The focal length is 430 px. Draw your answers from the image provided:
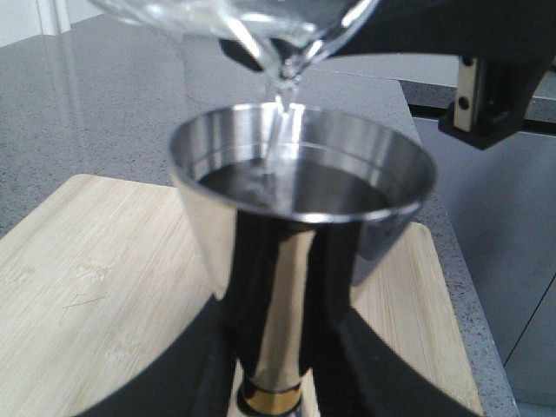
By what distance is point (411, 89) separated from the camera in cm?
73.2

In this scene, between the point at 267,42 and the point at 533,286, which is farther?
the point at 533,286

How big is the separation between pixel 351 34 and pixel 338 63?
2.379 feet

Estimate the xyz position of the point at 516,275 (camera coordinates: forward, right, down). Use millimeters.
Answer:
(899, 494, 177)

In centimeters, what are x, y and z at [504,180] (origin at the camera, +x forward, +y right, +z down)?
(79.7, 41.6, -2.0)

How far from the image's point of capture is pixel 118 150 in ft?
1.39

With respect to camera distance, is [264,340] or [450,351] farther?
[450,351]

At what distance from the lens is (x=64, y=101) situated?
1.688ft

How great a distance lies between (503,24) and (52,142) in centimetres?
42.4

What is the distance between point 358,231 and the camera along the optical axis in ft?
0.22

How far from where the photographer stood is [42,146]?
0.41 metres

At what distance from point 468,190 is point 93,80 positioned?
2.202 feet

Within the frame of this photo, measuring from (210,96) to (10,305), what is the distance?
399mm

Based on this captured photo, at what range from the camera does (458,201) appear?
83.3 cm

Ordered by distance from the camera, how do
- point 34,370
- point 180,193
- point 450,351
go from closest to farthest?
point 180,193, point 34,370, point 450,351

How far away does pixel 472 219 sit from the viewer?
848 mm

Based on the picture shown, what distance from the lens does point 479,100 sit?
0.445ft

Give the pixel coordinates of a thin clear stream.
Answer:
(276, 130)
